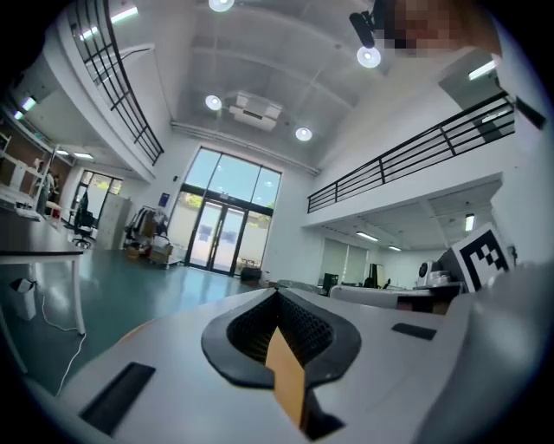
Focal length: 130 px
| range to the spot at (241,258) (m) | 3.84 |
| line length the spot at (241,258) to the spot at (392,211) (m) | 4.05 |
| the spot at (331,139) z distance from camera (m) | 3.62 |
| line length the spot at (259,284) to the spot at (331,139) (m) | 5.03 |
| the spot at (308,185) rearward offset from the spot at (182,275) (m) | 2.02 |
